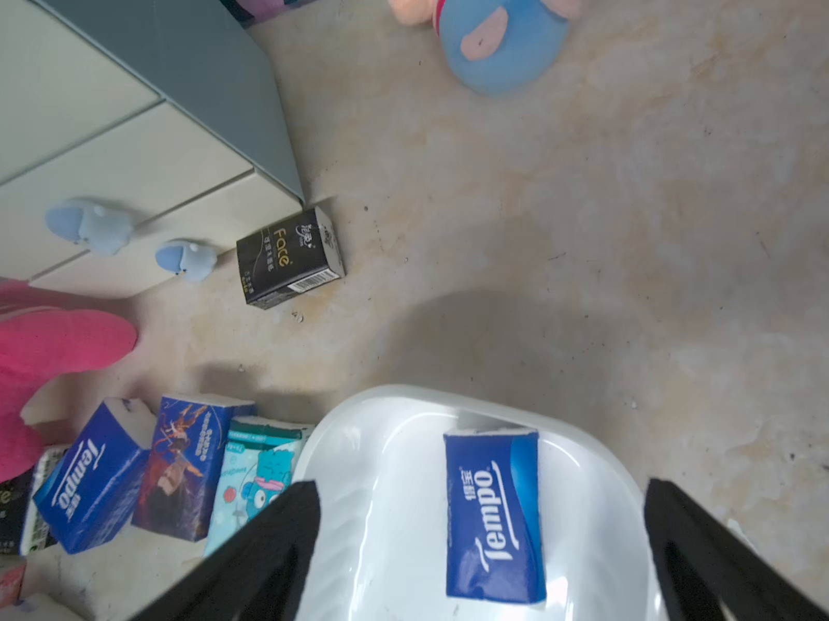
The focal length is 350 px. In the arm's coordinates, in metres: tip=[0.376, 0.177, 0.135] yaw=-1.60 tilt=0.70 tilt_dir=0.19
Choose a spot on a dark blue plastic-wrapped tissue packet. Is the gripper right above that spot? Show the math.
Dark blue plastic-wrapped tissue packet: pixel (492, 460)
Spot straight below the gripper: (500, 449)
Offset right in the picture ≈ -0.004 m
Offset up in the picture ≈ -0.005 m
Picture right, in the arm's axes = (cos(yaw), sin(yaw)) = (cos(-1.60), sin(-1.60)) = (-0.029, -1.000)
Picture up, in the arm's axes = (-sin(yaw), cos(yaw)) = (1.000, -0.029)
Move = offset right · picture right + offset up · picture up = -0.004 · (-0.029, -1.000) + (-0.005) · (1.000, -0.029) = (-0.005, 0.004) m
New position = tip + move = (0.376, 0.177) + (-0.005, 0.004) = (0.371, 0.181) m
Distance to move = √((-0.005)² + 0.004²) = 0.006 m
Lined up (within 0.02 m)? 0.006 < 0.02, so yes
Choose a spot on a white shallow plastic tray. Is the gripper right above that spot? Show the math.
White shallow plastic tray: pixel (374, 451)
Spot straight below the gripper: (500, 449)
Offset right in the picture ≈ -0.080 m
Offset up in the picture ≈ -0.007 m
Picture right, in the arm's axes = (cos(yaw), sin(yaw)) = (cos(-1.60), sin(-1.60)) = (-0.029, -1.000)
Picture up, in the arm's axes = (-sin(yaw), cos(yaw)) = (1.000, -0.029)
Move = offset right · picture right + offset up · picture up = -0.080 · (-0.029, -1.000) + (-0.007) · (1.000, -0.029) = (-0.005, 0.080) m
New position = tip + move = (0.376, 0.177) + (-0.005, 0.080) = (0.371, 0.257) m
Distance to move = √((-0.005)² + 0.080²) = 0.080 m
Lined up (within 0.02 m)? 0.080 ≥ 0.02, so no
